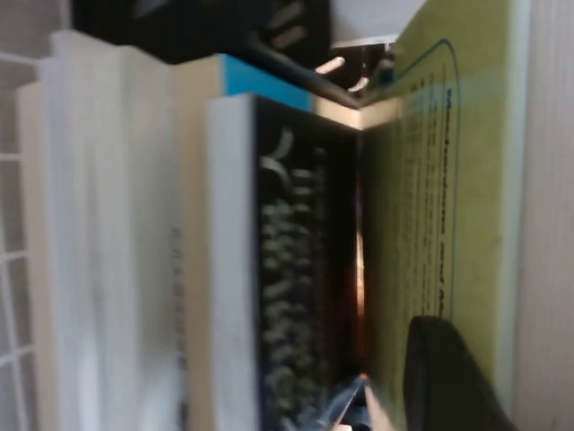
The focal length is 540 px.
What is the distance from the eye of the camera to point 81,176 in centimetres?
19.8

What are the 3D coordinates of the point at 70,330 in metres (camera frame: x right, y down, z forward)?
(-0.079, 0.040, 0.201)

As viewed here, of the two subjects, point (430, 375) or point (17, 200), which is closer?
point (430, 375)

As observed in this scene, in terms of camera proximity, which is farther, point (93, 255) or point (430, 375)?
point (93, 255)

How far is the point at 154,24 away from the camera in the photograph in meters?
0.248

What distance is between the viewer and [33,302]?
236mm

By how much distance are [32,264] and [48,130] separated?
67 millimetres

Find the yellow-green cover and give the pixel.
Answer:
(430, 180)

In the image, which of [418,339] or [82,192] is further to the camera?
[82,192]

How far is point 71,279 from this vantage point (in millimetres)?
200

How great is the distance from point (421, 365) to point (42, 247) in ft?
0.603

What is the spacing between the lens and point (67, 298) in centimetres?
20.1

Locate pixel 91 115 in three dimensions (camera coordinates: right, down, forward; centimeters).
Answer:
(-6.9, -3.9, 19.7)

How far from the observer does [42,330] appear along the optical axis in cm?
23.2

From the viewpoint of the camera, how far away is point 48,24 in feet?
0.838

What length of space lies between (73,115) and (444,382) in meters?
0.164

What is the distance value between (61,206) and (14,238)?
0.050 meters

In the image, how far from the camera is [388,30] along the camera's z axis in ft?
0.992
